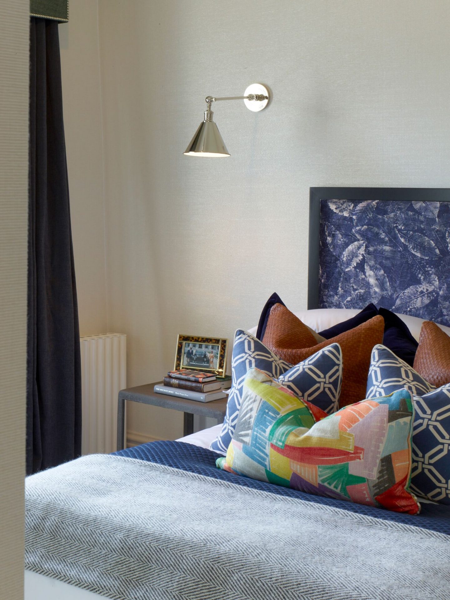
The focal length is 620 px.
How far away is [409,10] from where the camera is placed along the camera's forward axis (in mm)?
2316

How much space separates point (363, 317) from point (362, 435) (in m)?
0.77

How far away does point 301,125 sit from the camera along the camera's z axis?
103 inches

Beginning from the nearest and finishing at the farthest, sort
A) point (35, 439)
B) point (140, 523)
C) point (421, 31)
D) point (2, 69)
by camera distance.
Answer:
1. point (2, 69)
2. point (140, 523)
3. point (421, 31)
4. point (35, 439)

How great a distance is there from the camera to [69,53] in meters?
3.07

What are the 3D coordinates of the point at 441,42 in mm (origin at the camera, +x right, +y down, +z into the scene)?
(786, -938, 2260)

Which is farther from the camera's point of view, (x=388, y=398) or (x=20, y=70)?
(x=388, y=398)

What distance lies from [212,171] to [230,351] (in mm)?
849

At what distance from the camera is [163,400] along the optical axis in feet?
8.53

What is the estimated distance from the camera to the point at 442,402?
146cm

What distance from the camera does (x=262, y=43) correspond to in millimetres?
2695

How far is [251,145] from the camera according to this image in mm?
2771

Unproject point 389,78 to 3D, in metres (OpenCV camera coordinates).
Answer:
(0.63, -0.85, 2.39)

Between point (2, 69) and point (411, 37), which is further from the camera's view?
point (411, 37)

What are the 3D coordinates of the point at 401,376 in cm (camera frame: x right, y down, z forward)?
(45, 20, 159)

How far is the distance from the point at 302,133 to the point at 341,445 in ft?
5.31

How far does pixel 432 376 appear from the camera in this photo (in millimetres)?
1694

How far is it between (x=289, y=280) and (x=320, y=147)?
576 millimetres

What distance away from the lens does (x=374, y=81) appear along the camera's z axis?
2426 millimetres

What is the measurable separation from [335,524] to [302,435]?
9.9 inches

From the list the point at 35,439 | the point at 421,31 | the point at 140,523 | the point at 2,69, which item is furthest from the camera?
the point at 35,439

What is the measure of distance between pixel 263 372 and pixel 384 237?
1018 mm

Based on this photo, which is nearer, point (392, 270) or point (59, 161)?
point (392, 270)
